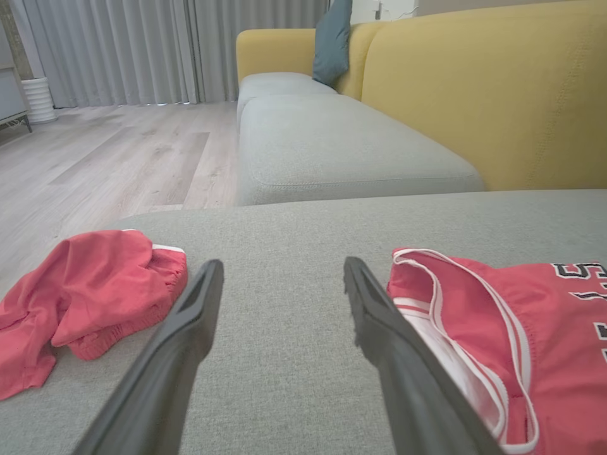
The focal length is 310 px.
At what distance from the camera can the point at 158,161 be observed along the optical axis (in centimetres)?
176.4

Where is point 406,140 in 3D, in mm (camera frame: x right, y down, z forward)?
(274, -231, 849)

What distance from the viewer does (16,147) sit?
201.6 centimetres

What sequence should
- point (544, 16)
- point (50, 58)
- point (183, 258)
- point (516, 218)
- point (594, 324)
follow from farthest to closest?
point (50, 58) → point (544, 16) → point (516, 218) → point (183, 258) → point (594, 324)

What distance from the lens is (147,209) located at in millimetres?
1246

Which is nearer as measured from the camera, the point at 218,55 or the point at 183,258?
the point at 183,258

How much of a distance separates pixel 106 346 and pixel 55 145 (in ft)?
8.122

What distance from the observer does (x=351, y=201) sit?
0.507 metres

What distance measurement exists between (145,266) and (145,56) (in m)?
3.777

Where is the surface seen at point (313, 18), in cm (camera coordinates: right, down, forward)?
(10.2, -221.2, 332.8)

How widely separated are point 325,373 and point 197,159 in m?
1.765

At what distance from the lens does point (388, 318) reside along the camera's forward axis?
77 mm

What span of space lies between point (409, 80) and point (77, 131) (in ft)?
8.322

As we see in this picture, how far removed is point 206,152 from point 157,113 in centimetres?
148.9

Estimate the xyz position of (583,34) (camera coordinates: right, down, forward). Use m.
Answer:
(0.512, -0.354, 0.578)

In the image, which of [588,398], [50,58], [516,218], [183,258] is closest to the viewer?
[588,398]

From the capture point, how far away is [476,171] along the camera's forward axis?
768 millimetres

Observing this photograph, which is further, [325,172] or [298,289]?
[325,172]

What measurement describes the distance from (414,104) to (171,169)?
1.229 m

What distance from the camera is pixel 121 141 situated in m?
2.104

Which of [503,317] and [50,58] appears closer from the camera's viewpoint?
[503,317]

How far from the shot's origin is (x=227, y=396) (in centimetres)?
21.4

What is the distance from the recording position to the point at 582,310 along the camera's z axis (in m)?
0.231
